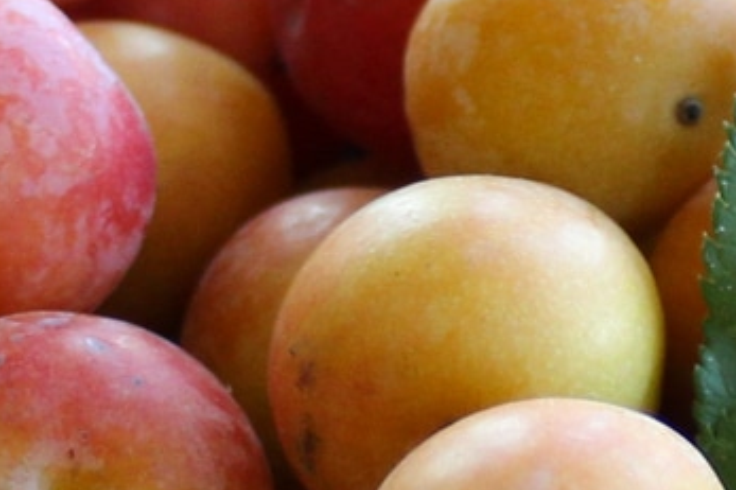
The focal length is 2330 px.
Question: Looking at this photo, what's the depth of the orange plum near <588, 60>?
Answer: about 0.187 m

